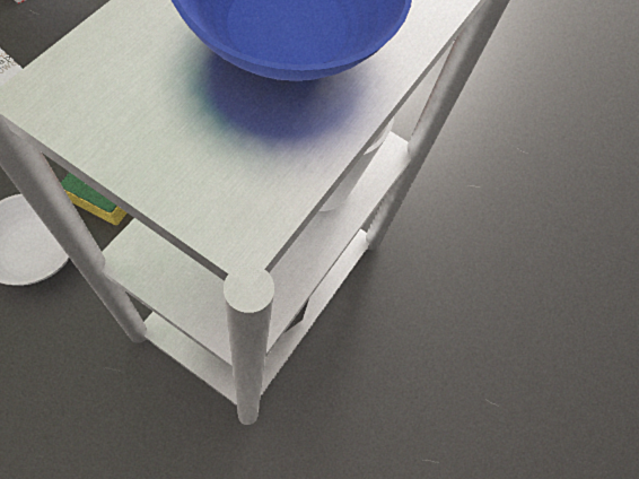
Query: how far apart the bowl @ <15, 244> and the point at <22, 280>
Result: 5.4 cm
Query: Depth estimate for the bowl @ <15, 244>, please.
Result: 62.9 cm
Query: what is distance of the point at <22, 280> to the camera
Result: 60.0 cm
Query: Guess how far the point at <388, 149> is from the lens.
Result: 50.0 cm
